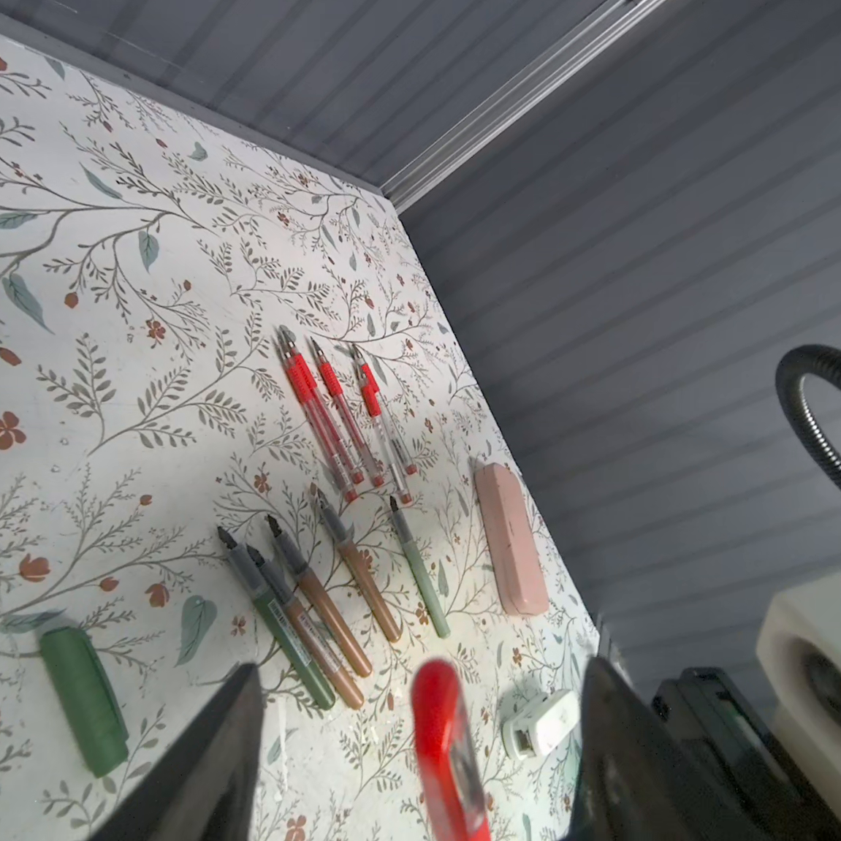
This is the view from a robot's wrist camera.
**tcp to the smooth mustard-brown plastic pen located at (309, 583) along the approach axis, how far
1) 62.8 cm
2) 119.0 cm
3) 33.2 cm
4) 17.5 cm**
4)

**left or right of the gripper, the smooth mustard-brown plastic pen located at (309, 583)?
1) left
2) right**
1)

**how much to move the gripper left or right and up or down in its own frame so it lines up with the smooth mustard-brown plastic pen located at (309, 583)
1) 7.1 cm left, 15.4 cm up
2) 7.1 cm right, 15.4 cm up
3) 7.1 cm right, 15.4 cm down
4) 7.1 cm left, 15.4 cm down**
4)

